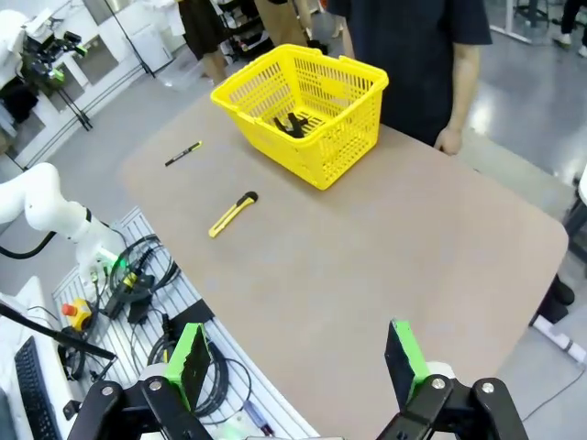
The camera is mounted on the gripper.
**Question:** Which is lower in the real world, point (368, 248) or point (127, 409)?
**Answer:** point (368, 248)

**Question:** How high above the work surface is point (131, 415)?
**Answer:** 477 millimeters

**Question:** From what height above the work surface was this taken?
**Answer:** 562 millimeters

